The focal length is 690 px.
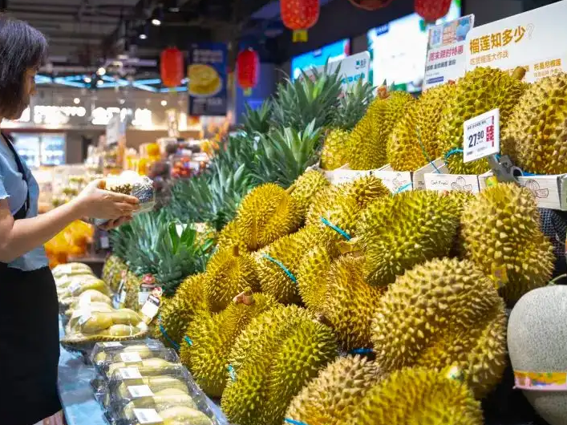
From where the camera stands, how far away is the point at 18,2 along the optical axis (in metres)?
15.8

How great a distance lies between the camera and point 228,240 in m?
2.50

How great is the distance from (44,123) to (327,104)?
21.7m

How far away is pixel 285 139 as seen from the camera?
8.96 feet

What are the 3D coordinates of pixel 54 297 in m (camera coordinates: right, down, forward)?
(-0.66, 0.25, 1.94)

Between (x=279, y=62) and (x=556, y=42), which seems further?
(x=279, y=62)

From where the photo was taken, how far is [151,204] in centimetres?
214

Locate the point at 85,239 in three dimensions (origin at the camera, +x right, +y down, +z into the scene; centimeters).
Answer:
(-149, 20, 509)

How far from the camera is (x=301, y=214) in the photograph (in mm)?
2348

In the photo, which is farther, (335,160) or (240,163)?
(240,163)

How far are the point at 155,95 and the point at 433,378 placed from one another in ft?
82.2

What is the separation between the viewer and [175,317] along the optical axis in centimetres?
239

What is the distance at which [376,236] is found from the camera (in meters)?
1.62

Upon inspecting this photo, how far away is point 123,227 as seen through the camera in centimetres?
373

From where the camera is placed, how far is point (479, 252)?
5.05 ft

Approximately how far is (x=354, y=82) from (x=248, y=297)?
1.36m

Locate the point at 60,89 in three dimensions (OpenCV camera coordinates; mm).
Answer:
(-8196, -4533, 24952)

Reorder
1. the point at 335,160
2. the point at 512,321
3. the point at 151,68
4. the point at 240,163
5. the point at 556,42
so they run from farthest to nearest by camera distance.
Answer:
the point at 151,68 > the point at 240,163 > the point at 335,160 > the point at 556,42 > the point at 512,321

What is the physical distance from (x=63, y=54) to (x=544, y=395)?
22.5 metres

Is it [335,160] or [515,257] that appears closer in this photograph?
[515,257]

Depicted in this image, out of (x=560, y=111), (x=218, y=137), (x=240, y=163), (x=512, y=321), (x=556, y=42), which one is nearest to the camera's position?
(x=512, y=321)

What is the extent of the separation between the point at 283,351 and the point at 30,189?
847 millimetres

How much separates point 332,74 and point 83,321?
1.56 m
